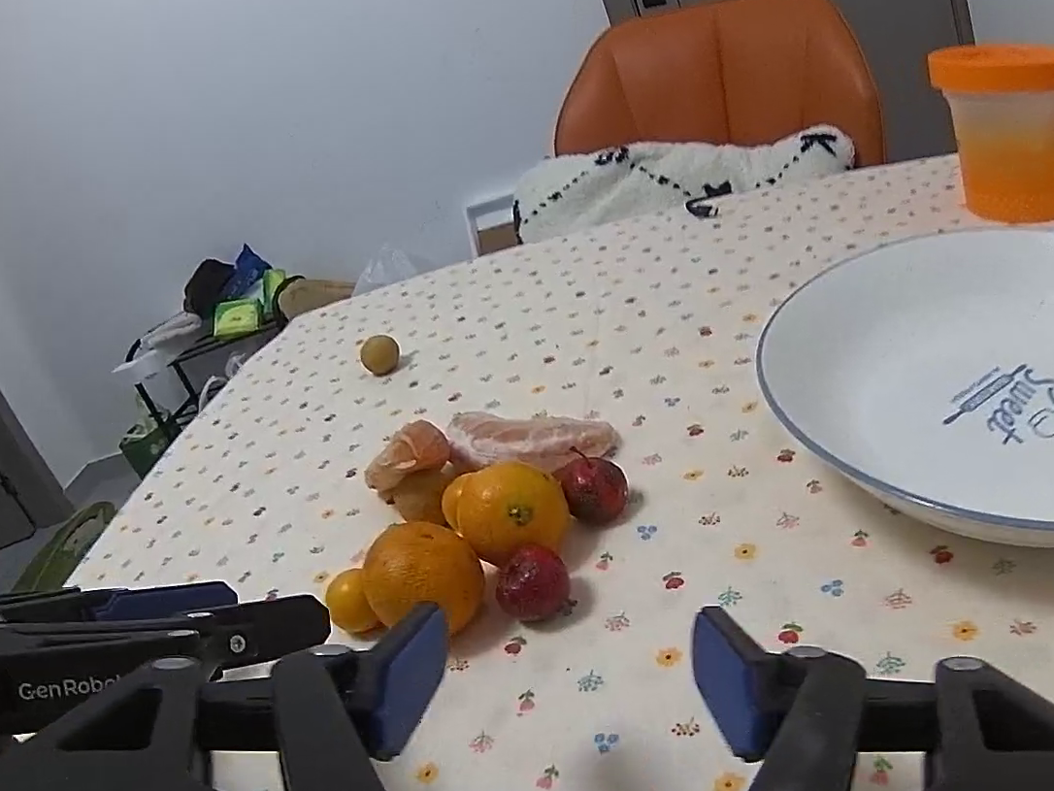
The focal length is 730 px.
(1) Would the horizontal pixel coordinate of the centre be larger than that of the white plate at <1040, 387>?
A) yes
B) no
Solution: B
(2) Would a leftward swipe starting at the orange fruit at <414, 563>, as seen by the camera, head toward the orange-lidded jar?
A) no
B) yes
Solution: A
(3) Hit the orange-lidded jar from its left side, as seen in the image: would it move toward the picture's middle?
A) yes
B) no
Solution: B
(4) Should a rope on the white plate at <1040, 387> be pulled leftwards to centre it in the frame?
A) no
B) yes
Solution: B
